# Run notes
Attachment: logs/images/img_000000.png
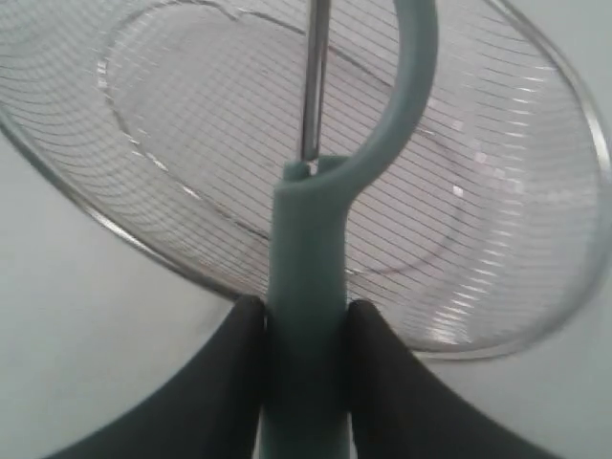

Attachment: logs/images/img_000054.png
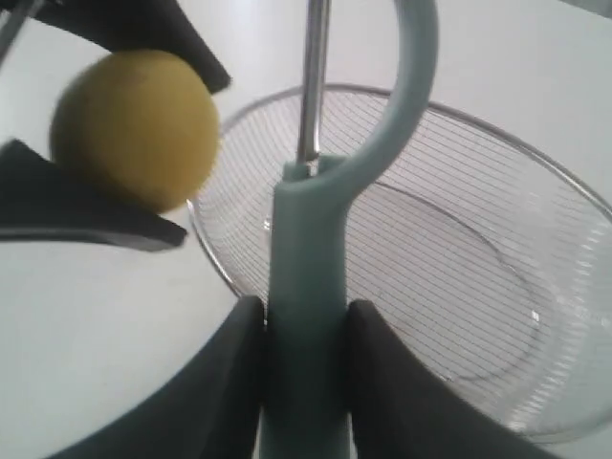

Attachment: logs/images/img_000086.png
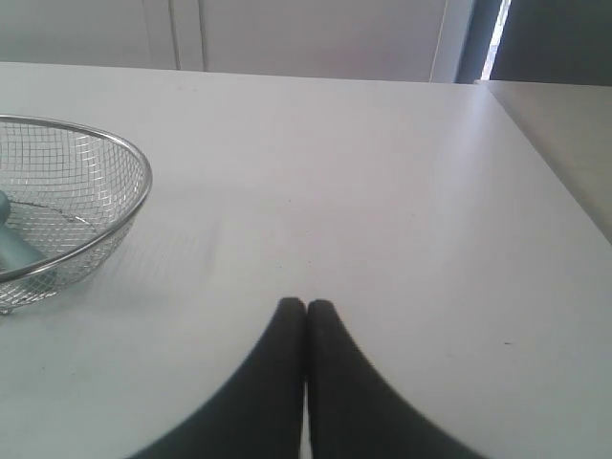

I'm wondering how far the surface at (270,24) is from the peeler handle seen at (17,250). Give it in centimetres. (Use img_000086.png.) 72.6 cm
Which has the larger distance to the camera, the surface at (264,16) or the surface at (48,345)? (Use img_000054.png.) the surface at (264,16)
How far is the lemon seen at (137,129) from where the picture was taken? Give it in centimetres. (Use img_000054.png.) 14.1 cm
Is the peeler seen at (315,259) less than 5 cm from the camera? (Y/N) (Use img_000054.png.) N
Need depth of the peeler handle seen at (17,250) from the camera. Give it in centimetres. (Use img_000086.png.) 35.7 cm
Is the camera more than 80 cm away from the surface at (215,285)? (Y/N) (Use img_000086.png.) N
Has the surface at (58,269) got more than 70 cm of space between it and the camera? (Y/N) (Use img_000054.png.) N
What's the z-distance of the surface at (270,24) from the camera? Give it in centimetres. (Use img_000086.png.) 94.4 cm
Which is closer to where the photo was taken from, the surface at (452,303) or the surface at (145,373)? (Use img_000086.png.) the surface at (145,373)
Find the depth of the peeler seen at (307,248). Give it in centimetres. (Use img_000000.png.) 10.5 cm
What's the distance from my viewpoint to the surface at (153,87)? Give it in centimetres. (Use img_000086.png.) 64.8 cm
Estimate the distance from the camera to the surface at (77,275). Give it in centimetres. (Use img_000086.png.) 30.7 cm
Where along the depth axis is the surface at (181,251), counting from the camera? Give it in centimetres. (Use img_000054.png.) 35.7 cm
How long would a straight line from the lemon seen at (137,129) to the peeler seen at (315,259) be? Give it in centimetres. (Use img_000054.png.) 7.3 cm
